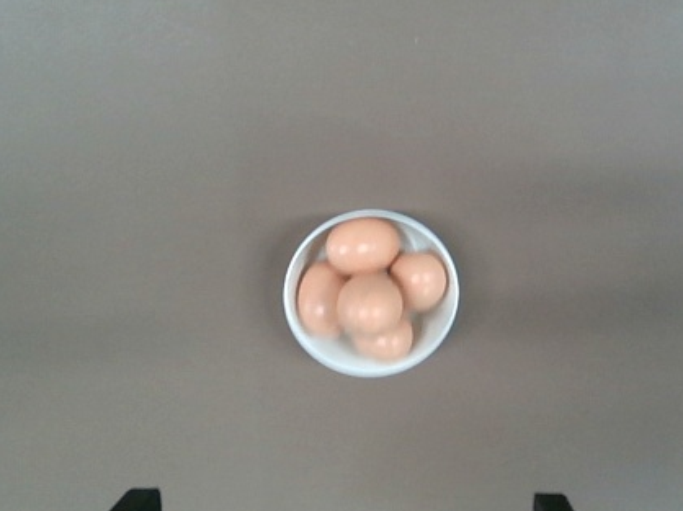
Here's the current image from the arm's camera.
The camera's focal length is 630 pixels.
Do you know how wide the brown egg near (363,245) is?
1.9 inches
Does the white bowl near (337,355) measure less than 6 inches from side to side? (Y/N)
Y
Report the depth value at the white bowl near (337,355).
17.9 inches
